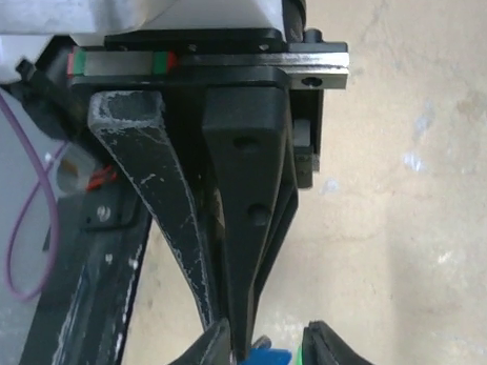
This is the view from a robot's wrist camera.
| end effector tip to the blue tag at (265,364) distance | 0.063 m |
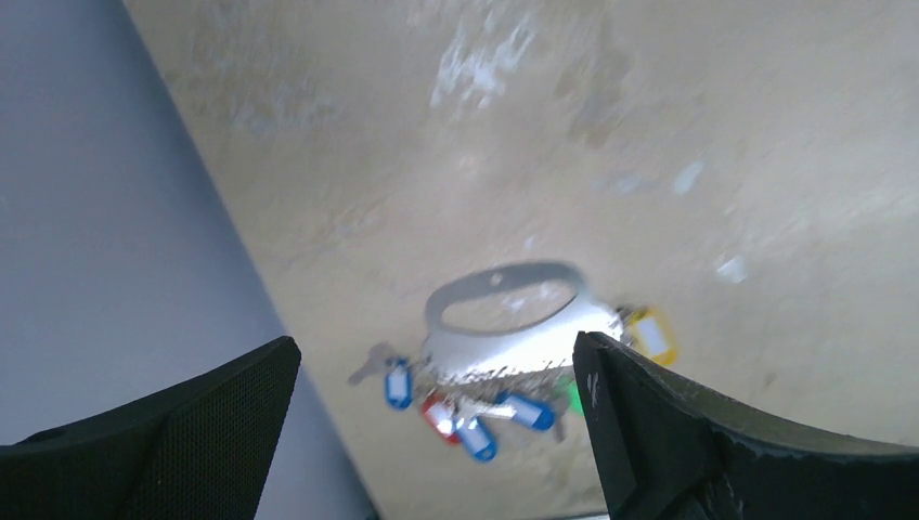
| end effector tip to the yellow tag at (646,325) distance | 0.228 m |
